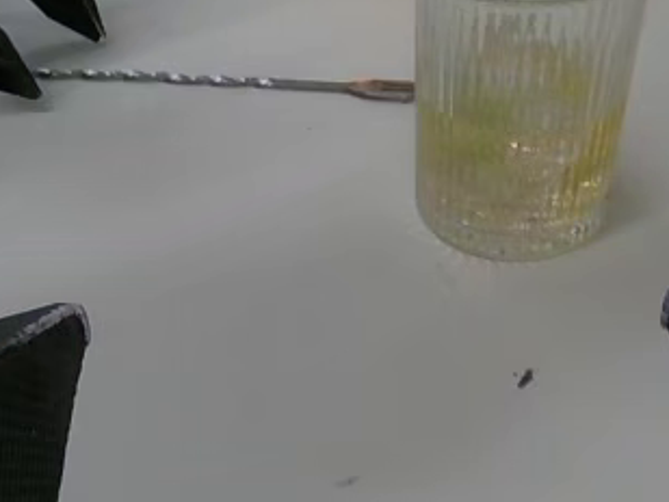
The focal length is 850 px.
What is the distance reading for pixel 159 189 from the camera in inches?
12.89

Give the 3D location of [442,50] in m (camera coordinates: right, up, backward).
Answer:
(0.032, 0.059, -0.254)

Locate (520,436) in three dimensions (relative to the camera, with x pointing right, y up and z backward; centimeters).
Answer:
(5.1, -5.1, -23.7)

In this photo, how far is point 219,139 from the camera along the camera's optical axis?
0.35 m

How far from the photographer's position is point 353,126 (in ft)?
1.16

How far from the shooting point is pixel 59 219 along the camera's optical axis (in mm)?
316

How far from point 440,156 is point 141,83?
0.17 meters

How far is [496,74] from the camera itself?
24.7 cm

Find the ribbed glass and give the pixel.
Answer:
(533,76)

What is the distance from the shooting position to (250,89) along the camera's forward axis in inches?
14.81

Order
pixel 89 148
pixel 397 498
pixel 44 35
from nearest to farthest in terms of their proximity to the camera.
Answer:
pixel 397 498 → pixel 89 148 → pixel 44 35

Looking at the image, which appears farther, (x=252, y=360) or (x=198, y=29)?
(x=198, y=29)

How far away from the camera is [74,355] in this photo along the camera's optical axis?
9.7 centimetres

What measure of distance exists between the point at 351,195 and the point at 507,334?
0.09 metres

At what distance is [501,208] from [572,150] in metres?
0.03

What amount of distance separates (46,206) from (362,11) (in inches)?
7.51

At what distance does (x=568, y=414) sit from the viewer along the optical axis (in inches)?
9.53

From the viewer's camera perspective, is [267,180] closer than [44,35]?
Yes
